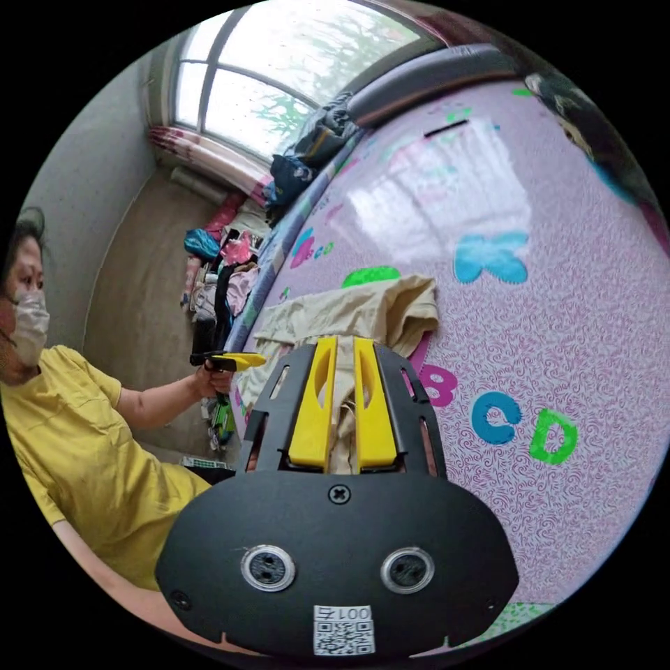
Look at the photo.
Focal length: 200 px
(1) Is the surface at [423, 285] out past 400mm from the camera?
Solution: nope
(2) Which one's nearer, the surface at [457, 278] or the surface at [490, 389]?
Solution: the surface at [490, 389]
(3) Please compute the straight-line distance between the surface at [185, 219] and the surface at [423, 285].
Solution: 3669mm
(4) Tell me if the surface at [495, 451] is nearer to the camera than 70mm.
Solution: nope
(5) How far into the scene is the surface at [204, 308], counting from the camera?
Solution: 1777mm
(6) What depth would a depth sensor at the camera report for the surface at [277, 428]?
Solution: 67mm
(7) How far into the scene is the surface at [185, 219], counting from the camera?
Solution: 2173mm
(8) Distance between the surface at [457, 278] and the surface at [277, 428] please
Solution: 254mm
